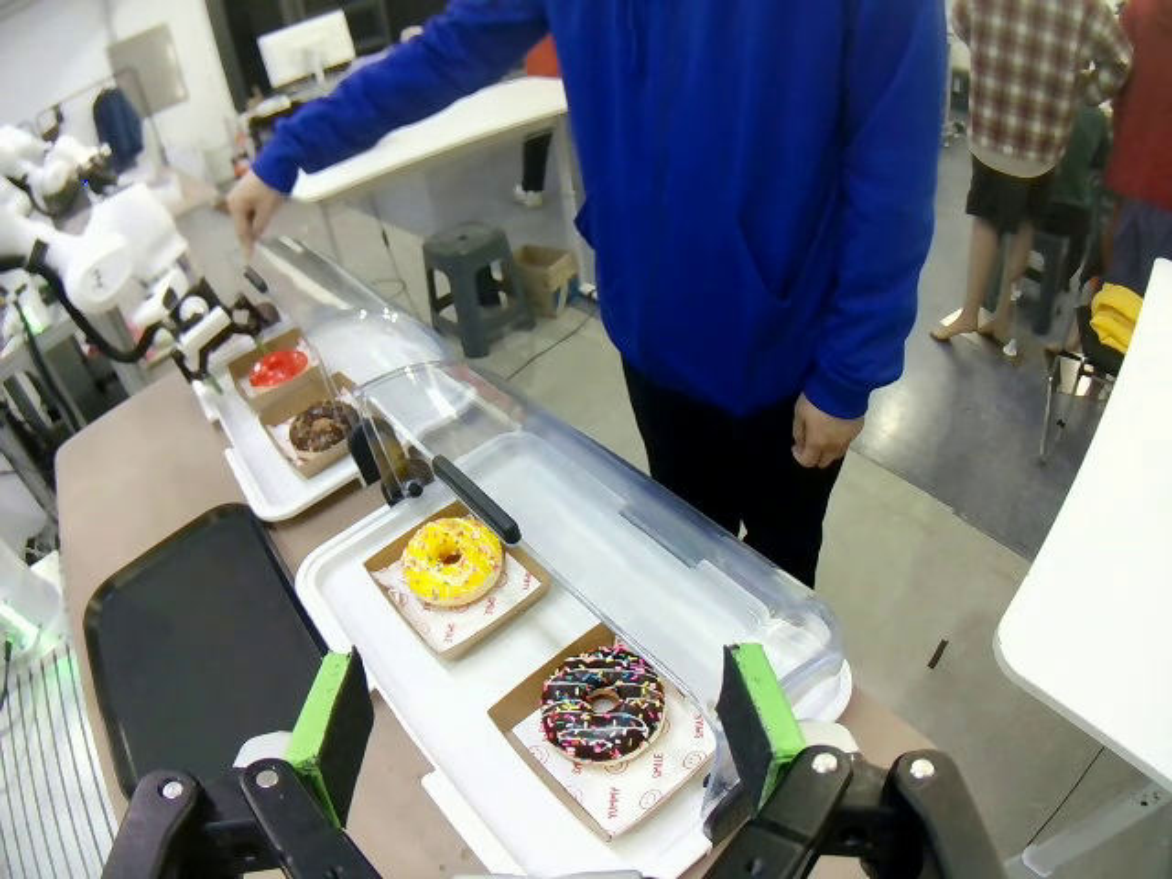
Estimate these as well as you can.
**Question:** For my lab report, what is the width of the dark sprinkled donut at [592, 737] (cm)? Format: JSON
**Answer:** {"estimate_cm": 9.0}

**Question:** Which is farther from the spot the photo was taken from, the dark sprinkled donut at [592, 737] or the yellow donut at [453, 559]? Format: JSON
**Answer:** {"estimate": "yellow donut"}

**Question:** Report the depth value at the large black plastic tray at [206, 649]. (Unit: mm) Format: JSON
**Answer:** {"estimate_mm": 582}

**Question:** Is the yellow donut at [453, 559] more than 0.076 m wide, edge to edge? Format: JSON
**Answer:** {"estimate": true}

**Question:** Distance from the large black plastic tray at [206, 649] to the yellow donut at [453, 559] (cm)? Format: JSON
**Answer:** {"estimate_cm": 28.5}

